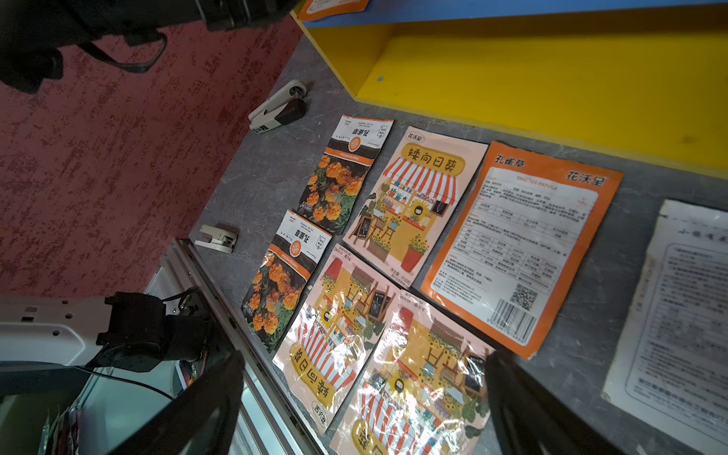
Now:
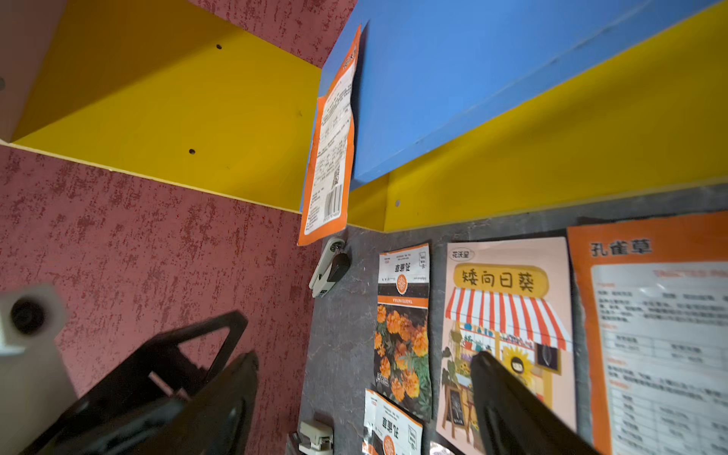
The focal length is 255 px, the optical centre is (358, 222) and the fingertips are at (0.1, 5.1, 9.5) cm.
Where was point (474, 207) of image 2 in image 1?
[442, 108]
